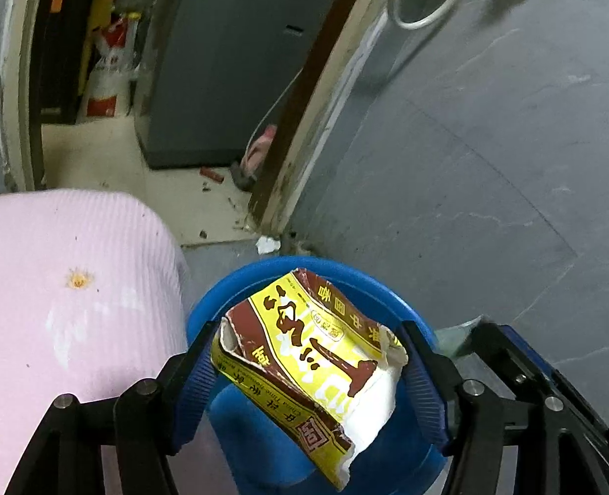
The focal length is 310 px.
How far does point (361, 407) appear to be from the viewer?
0.086m

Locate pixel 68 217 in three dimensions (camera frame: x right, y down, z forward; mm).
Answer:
(-146, -18, 146)

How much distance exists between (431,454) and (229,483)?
20.9cm

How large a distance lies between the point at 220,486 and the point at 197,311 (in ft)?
0.537

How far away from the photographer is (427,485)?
0.608 feet

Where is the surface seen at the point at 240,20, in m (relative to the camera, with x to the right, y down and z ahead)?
(-0.196, -0.685, 0.713)

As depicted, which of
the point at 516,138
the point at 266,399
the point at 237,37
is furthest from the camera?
the point at 237,37

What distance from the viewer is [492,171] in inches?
19.49

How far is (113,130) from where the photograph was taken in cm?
107.0

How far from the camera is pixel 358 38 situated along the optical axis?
1.873 feet

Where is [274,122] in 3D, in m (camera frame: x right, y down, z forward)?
(-0.112, -0.462, 1.053)

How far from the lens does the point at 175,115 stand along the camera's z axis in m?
0.863

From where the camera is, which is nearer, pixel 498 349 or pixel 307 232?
pixel 498 349

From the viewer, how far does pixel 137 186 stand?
901 millimetres

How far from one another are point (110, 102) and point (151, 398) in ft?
4.927

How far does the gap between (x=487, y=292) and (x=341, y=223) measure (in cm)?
45.8

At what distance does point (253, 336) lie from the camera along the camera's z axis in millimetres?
95

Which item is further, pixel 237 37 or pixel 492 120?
pixel 237 37

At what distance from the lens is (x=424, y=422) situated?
7.3 cm

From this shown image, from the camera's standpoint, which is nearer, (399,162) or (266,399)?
(266,399)

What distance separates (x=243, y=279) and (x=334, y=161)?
2.038ft

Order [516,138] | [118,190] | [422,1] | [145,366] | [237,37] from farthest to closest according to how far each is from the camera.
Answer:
1. [118,190]
2. [237,37]
3. [422,1]
4. [516,138]
5. [145,366]

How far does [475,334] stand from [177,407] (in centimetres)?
14.9
